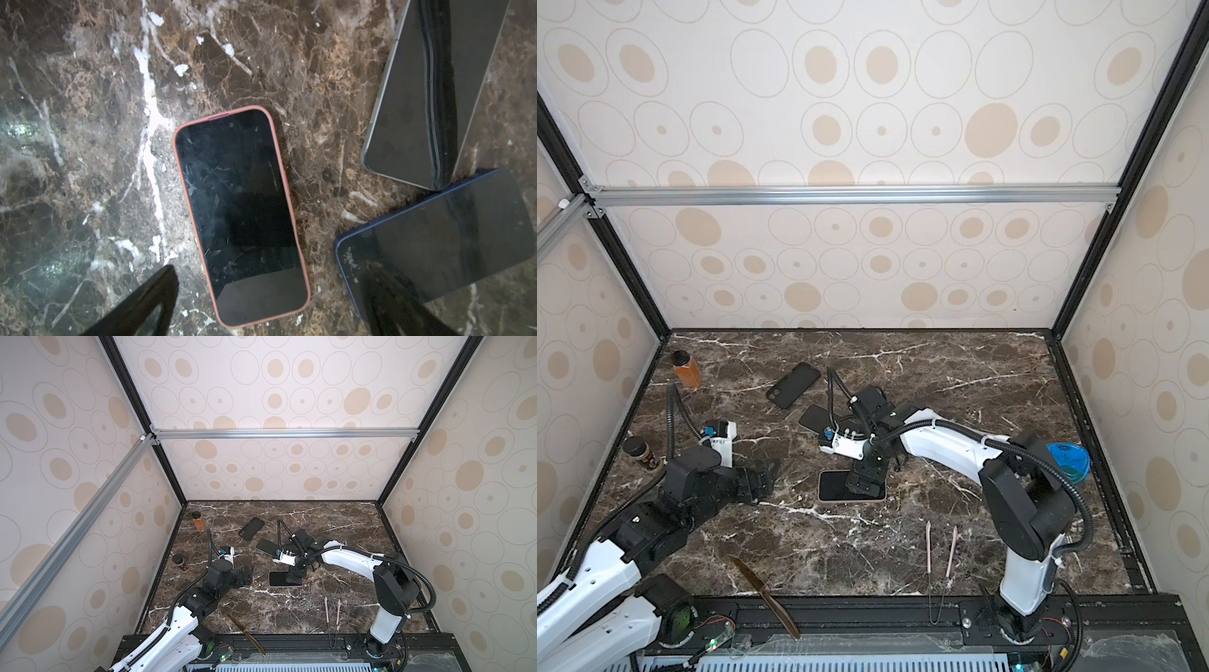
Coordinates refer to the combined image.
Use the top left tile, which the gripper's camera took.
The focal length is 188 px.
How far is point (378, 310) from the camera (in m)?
0.080
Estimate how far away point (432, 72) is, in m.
0.138
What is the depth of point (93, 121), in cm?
14.4
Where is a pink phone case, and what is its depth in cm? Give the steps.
Position in the image: (287, 205)
Endpoints: (217, 113), (269, 320)
Size in the image = √((269 - 217)² + (320 - 113)²) = 213 px
Physical size ≈ 15.2 cm
Depth = focal length · physical size / size in the image = 188 · 15.2 / 213 = 13.4 cm
